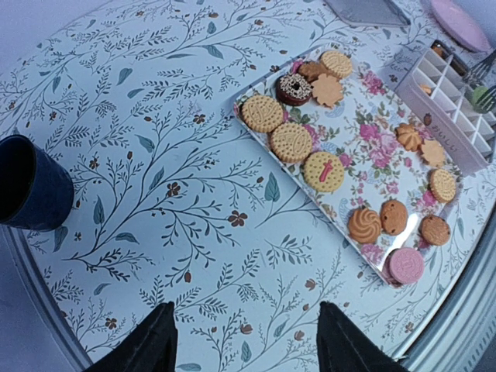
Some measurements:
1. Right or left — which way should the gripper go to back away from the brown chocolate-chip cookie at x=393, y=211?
left
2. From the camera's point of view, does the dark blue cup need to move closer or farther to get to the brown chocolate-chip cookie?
farther
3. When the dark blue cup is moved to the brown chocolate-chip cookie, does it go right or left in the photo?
right
